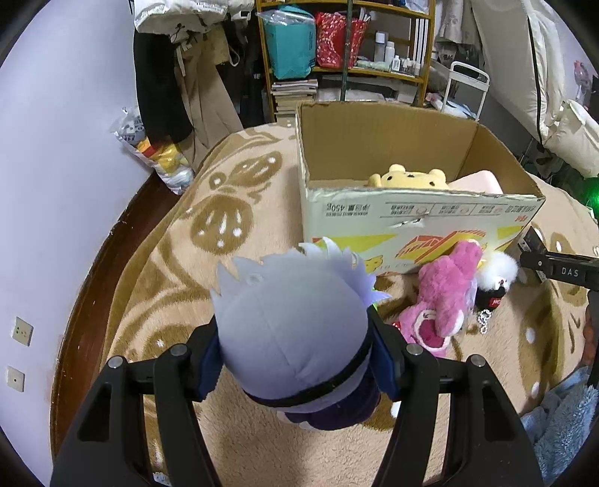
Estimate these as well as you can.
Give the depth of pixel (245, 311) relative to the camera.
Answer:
It's about 83 mm away.
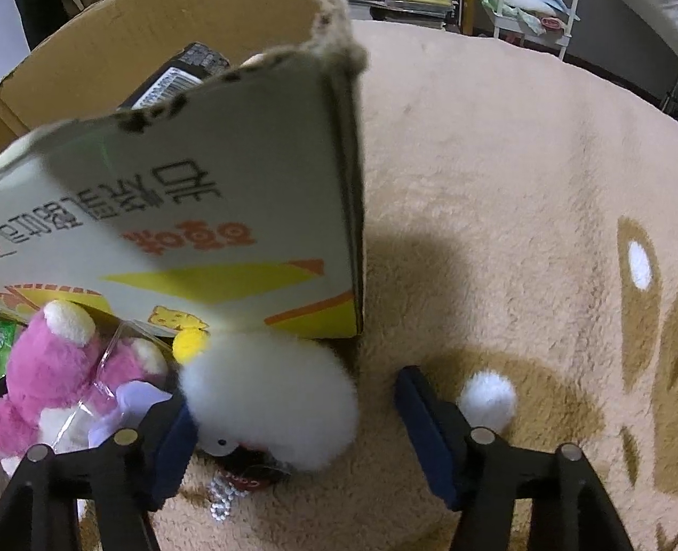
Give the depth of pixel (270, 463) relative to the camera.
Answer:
It's about 93 mm away.
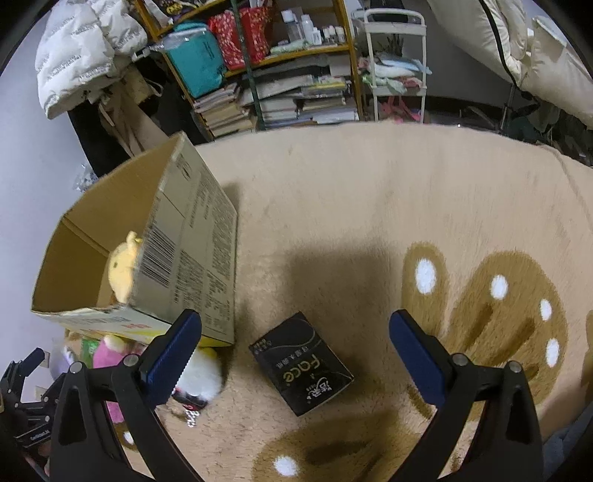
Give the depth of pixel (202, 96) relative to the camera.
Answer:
It's about 718 mm away.
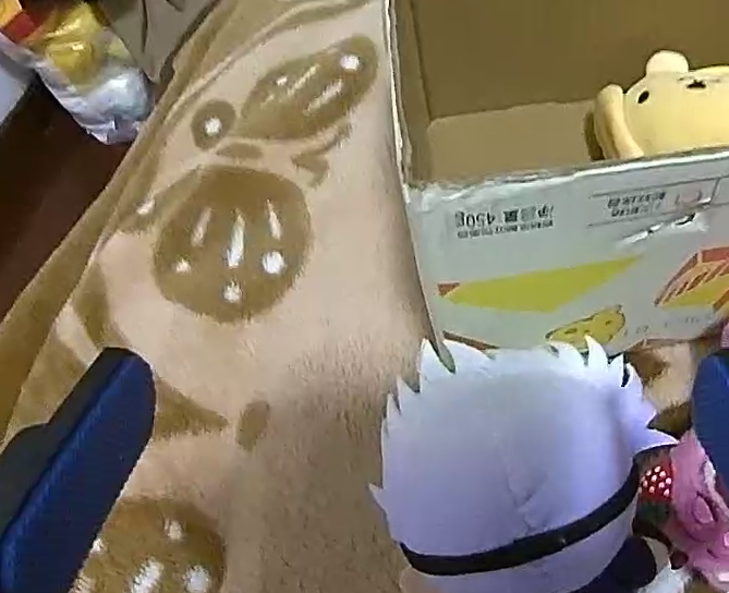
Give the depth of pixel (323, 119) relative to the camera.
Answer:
It's about 363 mm away.
